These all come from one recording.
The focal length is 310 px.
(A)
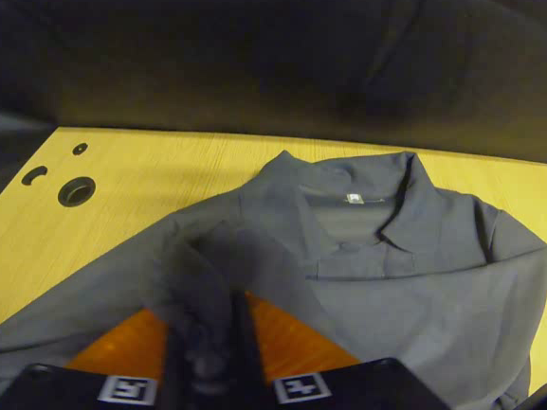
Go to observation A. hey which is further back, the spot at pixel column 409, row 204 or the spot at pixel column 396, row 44 From the camera's viewpoint, the farther of the spot at pixel column 409, row 204 and the spot at pixel column 396, row 44 is the spot at pixel column 409, row 204.
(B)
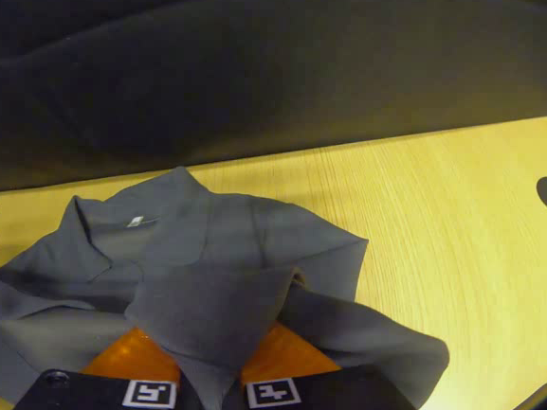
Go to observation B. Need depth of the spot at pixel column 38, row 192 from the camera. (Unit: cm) Measured from the camera, the spot at pixel column 38, row 192 is 41.1 centimeters away.
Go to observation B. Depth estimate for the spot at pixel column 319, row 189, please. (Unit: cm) The spot at pixel column 319, row 189 appears at a camera distance of 33.2 centimeters.
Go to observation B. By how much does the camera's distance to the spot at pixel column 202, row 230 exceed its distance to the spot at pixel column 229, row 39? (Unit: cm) Along the optical axis, the spot at pixel column 202, row 230 is offset behind the spot at pixel column 229, row 39 by 13.7 centimeters.
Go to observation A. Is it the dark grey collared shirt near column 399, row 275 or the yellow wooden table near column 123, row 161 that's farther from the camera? As for the dark grey collared shirt near column 399, row 275 and the yellow wooden table near column 123, row 161, the farther away is the yellow wooden table.
